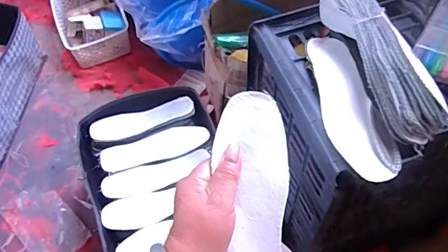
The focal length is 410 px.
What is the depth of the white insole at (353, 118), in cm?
48.8
